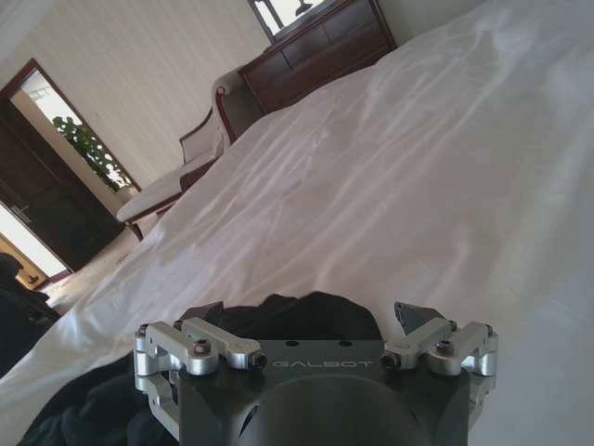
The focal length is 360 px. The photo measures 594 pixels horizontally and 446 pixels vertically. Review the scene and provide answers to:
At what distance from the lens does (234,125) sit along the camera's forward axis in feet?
9.71

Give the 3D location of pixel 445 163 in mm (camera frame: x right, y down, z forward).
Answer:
(179, -71, 421)

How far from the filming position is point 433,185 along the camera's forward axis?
40.1 centimetres

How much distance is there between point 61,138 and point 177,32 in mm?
2468

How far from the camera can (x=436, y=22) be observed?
9.214ft

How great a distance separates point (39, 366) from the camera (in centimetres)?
53.8

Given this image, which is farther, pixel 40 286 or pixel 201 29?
pixel 40 286

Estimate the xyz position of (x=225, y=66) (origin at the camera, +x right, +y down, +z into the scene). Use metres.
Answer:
(-0.620, -1.490, 3.392)

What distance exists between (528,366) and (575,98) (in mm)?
329

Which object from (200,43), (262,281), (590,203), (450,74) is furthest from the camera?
(200,43)

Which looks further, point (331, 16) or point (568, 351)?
point (331, 16)

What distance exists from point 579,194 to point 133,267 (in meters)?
0.72

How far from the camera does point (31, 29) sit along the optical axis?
11.833ft

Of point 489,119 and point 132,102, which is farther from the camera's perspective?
point 132,102

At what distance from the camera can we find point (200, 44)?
131.12 inches

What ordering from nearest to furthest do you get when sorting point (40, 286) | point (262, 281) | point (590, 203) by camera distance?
point (590, 203) → point (262, 281) → point (40, 286)

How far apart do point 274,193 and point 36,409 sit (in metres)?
0.46

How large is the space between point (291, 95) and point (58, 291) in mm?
3375

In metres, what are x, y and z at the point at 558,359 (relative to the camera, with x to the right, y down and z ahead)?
(0.152, 0.077, 0.206)

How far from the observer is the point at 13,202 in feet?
13.11

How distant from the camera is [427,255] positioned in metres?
0.33

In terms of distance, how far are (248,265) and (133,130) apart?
159.60 inches

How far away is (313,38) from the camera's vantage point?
2659mm
